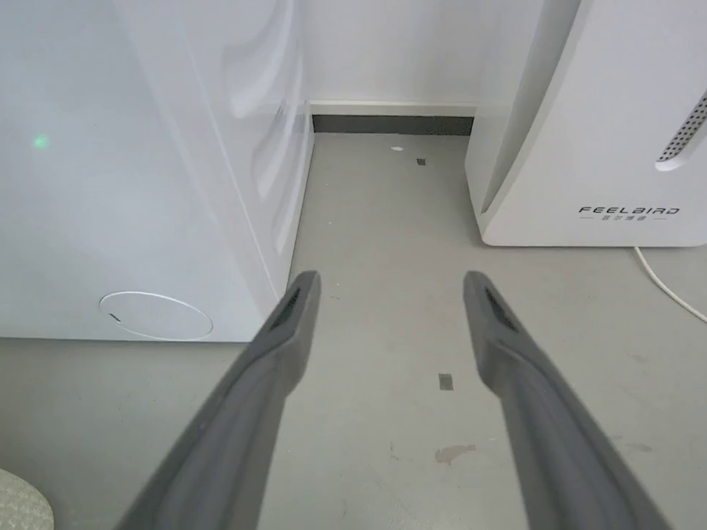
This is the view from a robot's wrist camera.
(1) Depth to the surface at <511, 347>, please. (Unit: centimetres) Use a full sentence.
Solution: From the lens, the surface at <511, 347> is about 8.2 cm away.
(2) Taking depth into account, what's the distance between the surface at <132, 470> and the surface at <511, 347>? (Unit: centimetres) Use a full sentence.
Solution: A string stretched from the surface at <132, 470> to the surface at <511, 347> would measure 46.5 cm.
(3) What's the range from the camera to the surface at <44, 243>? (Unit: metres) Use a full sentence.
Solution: The camera sees the surface at <44, 243> at a depth of 0.313 m.
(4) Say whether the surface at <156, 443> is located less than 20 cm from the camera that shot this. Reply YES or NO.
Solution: NO
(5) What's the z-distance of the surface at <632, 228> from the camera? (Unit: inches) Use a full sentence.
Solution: The surface at <632, 228> has a depth from the camera of 19.5 in.
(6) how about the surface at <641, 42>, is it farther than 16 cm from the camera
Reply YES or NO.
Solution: YES
